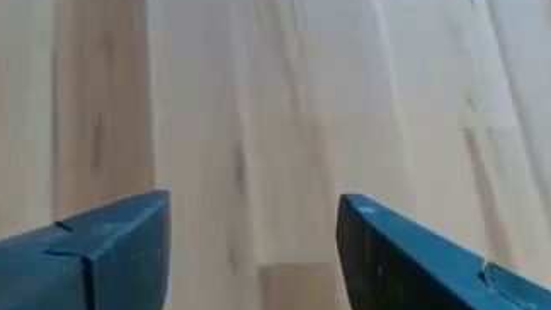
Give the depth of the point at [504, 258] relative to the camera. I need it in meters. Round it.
About 0.31 m.
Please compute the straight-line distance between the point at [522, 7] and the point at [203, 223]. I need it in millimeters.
About 271 mm.
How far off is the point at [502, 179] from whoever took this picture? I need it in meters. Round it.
About 0.33 m.
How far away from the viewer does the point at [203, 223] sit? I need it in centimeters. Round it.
About 24 cm.
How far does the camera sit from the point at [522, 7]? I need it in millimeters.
About 381 mm.
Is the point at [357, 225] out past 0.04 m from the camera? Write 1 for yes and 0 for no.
1
